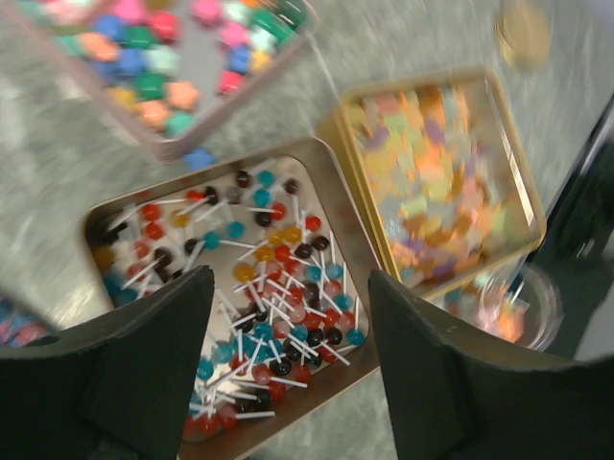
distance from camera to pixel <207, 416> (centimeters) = 27.8
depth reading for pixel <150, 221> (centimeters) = 27.6
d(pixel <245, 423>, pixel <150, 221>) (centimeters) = 16.6
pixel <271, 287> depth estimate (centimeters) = 30.5
